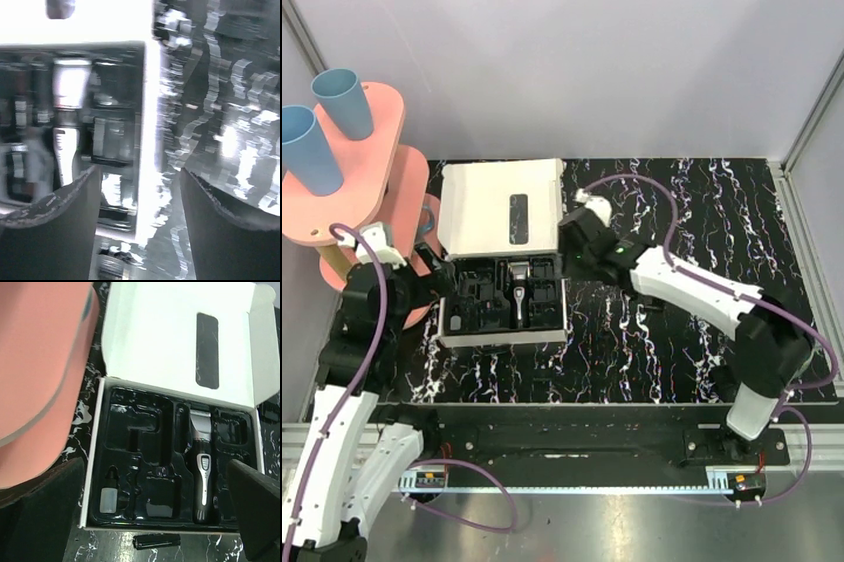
how far is the hand from the clipper near (202, 469) at the finger tips
(Unit: centimetres)
Answer: ~23.9 centimeters
how far forward must the claw go to be level with the tray near (145, 437)
(Unit: centimetres)
Answer: ~17.1 centimeters
Horizontally speaking, is the small white bottle near (107, 499) right of the tool tip?
Answer: nope
Identify whether the tray near (145, 437) is left or right of the gripper in the image.
Answer: left
